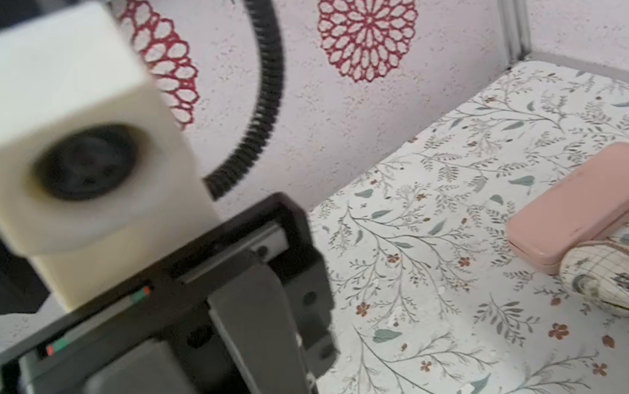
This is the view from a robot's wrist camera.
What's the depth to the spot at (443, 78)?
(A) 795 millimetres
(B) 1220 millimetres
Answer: (A) 795 millimetres
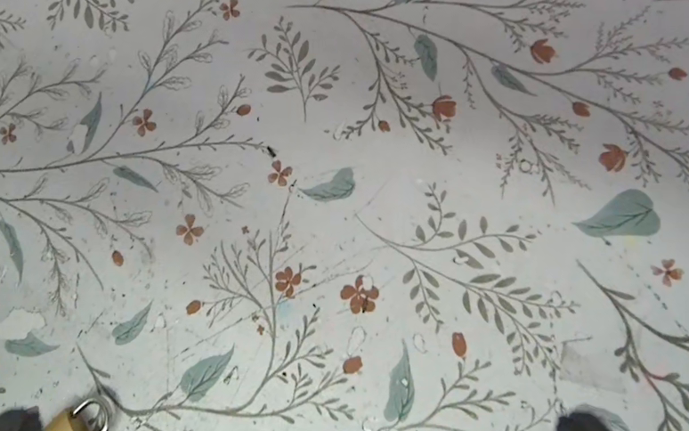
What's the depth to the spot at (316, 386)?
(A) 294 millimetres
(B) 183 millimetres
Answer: (A) 294 millimetres
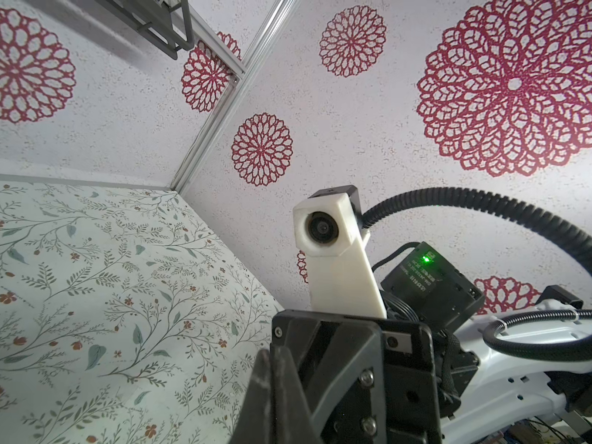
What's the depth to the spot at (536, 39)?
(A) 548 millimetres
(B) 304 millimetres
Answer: (A) 548 millimetres
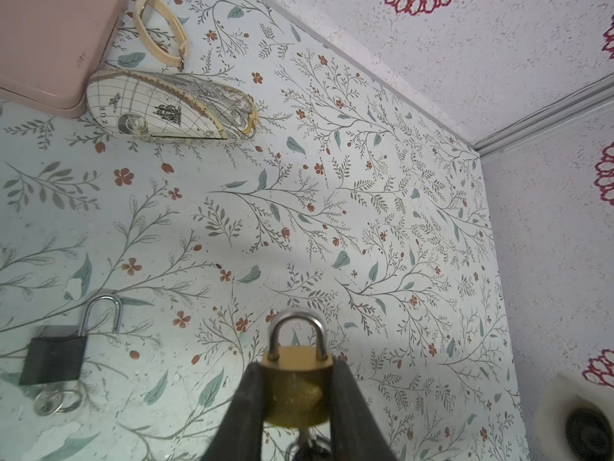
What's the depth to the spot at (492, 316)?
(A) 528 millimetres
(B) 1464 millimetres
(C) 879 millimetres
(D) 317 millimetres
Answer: (A) 528 millimetres
